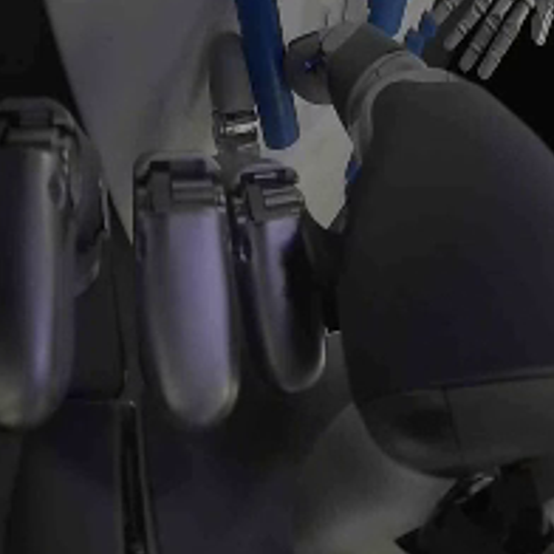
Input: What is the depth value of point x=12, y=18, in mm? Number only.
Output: 76
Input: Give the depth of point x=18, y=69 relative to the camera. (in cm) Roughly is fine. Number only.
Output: 9
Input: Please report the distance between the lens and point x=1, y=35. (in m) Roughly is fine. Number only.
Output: 0.08
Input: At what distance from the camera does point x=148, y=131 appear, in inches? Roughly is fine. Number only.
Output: 5
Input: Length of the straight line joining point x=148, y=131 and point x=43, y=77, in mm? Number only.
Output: 48
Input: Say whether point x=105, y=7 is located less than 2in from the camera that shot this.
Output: no
